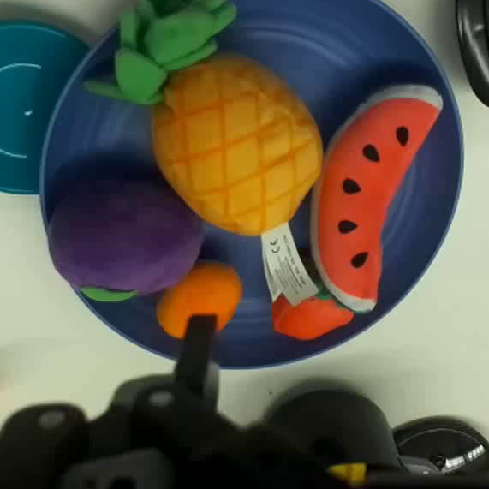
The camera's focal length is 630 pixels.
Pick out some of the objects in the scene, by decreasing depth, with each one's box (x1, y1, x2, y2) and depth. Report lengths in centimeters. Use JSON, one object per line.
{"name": "watermelon slice plush", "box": [311, 85, 443, 313], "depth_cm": 35.4}
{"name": "purple plush fruit", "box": [48, 179, 202, 295], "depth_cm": 33.3}

